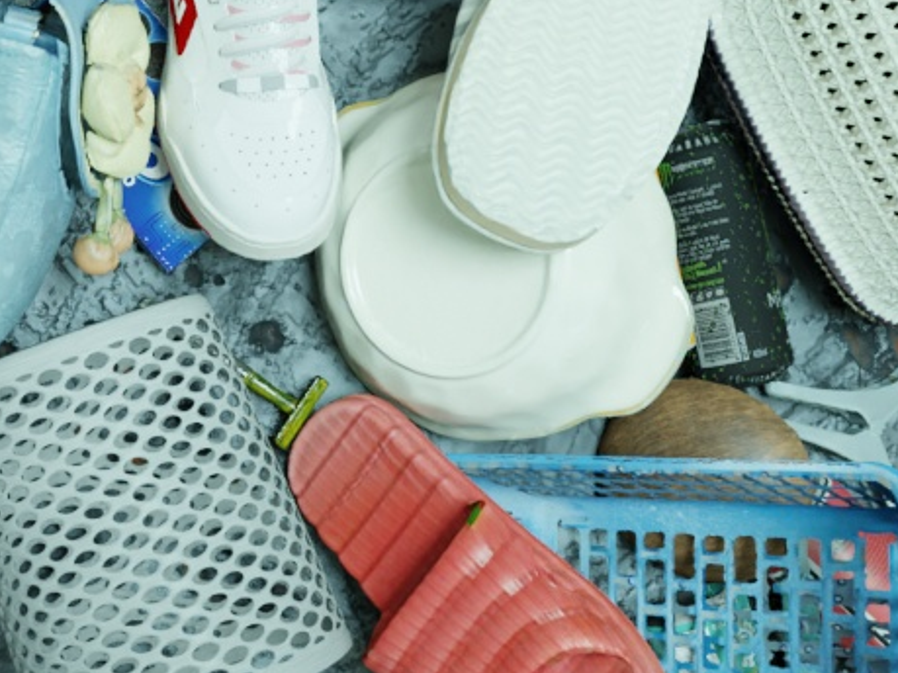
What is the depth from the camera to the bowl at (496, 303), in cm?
87.1
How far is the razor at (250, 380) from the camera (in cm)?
92.9
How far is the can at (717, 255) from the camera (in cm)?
93.1
